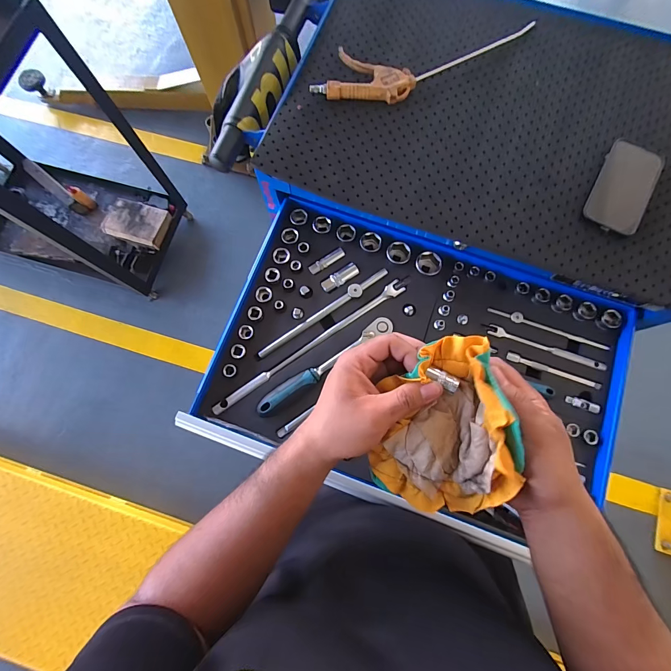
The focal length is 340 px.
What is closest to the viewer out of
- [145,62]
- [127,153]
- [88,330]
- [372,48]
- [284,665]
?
[284,665]

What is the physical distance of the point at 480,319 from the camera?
1.768ft

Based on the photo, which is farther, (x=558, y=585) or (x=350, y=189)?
(x=350, y=189)

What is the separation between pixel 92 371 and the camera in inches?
59.83

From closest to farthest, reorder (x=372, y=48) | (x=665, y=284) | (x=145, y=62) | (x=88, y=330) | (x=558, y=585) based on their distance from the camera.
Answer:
(x=558, y=585) → (x=665, y=284) → (x=372, y=48) → (x=88, y=330) → (x=145, y=62)

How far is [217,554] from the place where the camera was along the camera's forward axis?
29.5 cm

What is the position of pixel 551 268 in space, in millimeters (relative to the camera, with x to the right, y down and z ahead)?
(304, -94, 471)

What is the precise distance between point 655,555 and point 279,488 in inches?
70.71

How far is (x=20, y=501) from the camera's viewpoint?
116.5 centimetres

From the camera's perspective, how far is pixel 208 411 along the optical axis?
0.51 meters

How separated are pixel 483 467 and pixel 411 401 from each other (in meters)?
0.08

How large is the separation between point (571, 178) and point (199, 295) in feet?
5.04

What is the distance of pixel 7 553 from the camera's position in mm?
1148

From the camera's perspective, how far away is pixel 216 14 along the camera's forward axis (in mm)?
1124

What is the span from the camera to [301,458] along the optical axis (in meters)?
0.29

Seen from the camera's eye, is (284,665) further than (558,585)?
No

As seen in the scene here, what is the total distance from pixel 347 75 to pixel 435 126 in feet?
0.58

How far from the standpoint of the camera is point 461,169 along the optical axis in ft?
1.68

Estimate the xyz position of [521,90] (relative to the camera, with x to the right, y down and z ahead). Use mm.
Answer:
(304, -400, 548)

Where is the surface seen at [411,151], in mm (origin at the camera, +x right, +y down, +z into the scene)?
(119, -286, 520)

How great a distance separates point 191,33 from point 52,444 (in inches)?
67.72

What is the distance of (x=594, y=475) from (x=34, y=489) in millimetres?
1622

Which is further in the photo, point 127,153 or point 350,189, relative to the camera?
point 127,153
